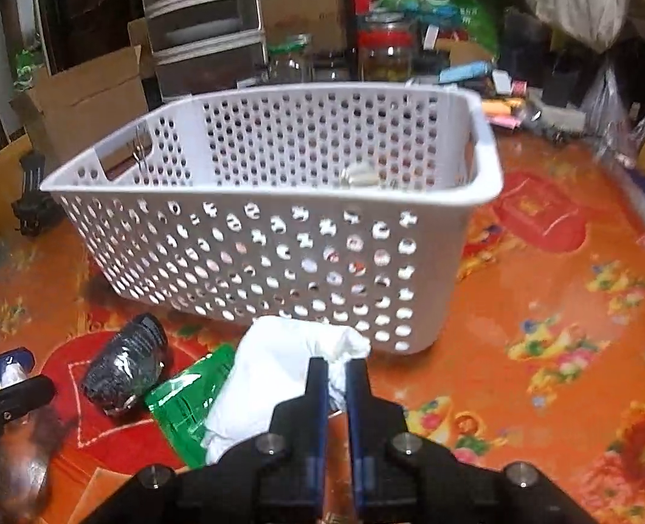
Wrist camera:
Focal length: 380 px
| pixel (33, 425) camera distance (cm) | 20.2 |
| nearer of pixel (42, 232) and pixel (614, 200) | pixel (614, 200) |
| farther target (pixel (26, 161), pixel (401, 258)) | pixel (26, 161) |
| depth at pixel (231, 134) (cm) | 37.7 |
| distance from pixel (26, 161) to pixel (614, 200) (cm) | 82.7 |
